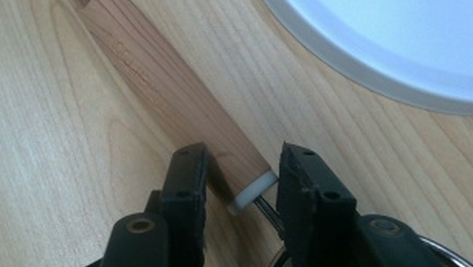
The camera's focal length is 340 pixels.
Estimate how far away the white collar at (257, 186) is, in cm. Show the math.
Real size ≈ 1.7 cm
Opposite edges: (229, 210), (274, 174)
Size in the image = √((274 − 229)² + (210 − 174)²) = 58 px
Depth = focal length × real size ÷ size in the image = 340 × 1.7 ÷ 58 = 10.0 cm
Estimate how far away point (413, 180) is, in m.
0.138
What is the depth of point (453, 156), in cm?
14.2
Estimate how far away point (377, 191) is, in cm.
13.6
